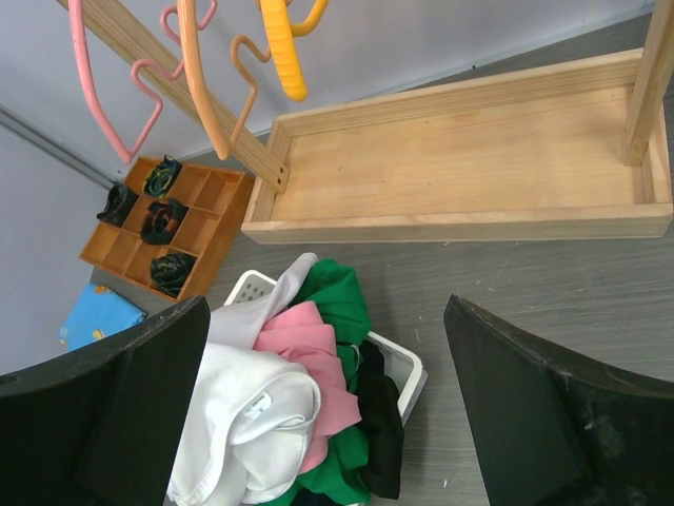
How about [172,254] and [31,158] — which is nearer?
[172,254]

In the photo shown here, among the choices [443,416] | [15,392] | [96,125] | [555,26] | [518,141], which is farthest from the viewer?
[96,125]

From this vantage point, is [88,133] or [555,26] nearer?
[555,26]

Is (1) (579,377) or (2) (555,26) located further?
(2) (555,26)

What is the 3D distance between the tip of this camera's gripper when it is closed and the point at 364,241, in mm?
485

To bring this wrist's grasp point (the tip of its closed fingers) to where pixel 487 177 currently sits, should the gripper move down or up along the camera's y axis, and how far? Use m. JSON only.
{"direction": "up", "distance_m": 0.130}

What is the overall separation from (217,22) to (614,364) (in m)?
0.72

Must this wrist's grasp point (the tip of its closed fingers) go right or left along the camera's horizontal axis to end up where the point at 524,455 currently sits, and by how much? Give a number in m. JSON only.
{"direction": "right", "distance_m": 0.045}

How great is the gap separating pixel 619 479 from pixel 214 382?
31.3 cm

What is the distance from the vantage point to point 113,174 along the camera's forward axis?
40.41 inches

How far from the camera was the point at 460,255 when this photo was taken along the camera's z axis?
1.829 ft

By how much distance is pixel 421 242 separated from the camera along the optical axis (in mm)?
589

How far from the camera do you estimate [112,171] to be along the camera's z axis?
1015mm

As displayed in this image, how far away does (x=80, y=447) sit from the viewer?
2.98 inches

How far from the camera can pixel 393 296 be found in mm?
576

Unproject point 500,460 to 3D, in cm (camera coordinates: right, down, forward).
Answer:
(4.3, 5.1, 10.3)

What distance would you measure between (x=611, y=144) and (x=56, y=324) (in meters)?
1.06

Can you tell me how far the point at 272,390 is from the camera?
0.33 meters

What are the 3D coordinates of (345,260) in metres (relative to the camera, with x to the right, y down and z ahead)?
(0.022, 0.005, 0.634)

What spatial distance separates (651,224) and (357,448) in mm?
394

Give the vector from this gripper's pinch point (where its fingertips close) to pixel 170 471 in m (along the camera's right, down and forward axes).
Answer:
(-0.044, 0.044, -0.031)

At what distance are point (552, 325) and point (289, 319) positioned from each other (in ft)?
1.00

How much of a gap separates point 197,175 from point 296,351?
0.57m

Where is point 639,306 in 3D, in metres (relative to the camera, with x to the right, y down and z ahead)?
(0.337, 0.053, 0.447)

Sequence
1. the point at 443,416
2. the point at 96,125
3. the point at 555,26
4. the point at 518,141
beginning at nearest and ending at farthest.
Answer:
the point at 443,416
the point at 518,141
the point at 555,26
the point at 96,125

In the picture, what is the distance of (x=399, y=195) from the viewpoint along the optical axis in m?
0.63

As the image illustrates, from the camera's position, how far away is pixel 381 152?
0.68 m
